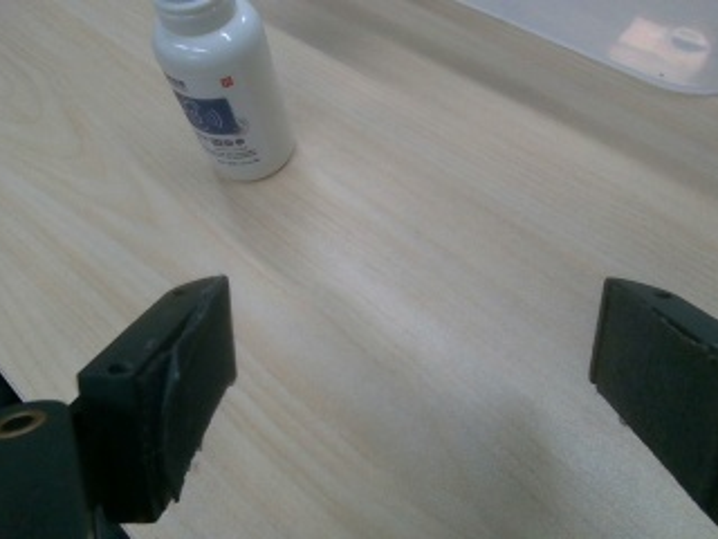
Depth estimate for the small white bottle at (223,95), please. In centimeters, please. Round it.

14 centimeters

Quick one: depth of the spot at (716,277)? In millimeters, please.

140 millimeters

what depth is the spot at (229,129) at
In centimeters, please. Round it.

15 centimeters

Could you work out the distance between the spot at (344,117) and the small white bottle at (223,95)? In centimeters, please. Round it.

6 centimeters

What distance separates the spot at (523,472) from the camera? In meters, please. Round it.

0.12 meters

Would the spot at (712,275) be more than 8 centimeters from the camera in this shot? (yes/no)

yes

